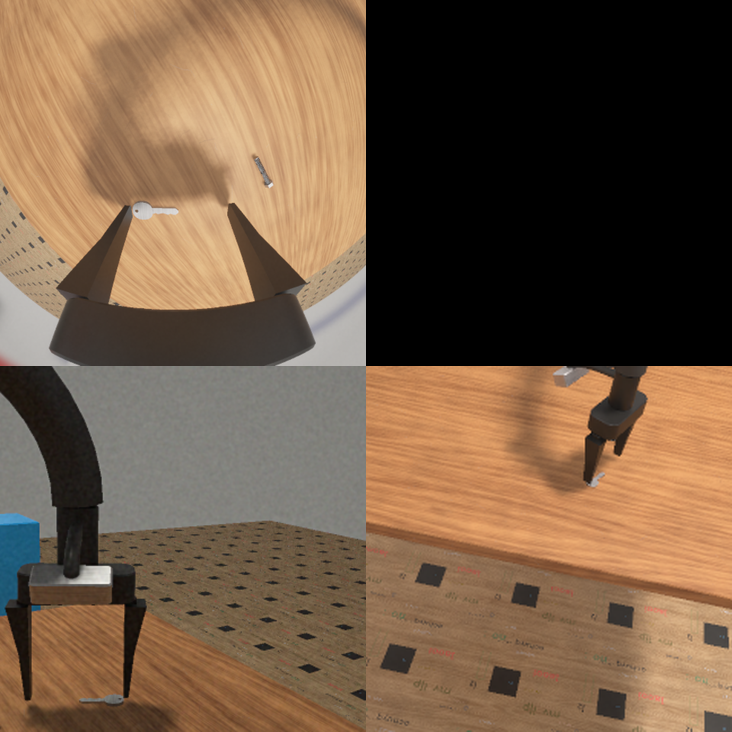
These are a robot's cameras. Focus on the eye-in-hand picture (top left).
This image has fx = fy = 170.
<question>How far are the gripper fingertips from the key? (in m) No need to be exact. Answer in a sentence.</question>
<answer>It measures 0.03 m.</answer>
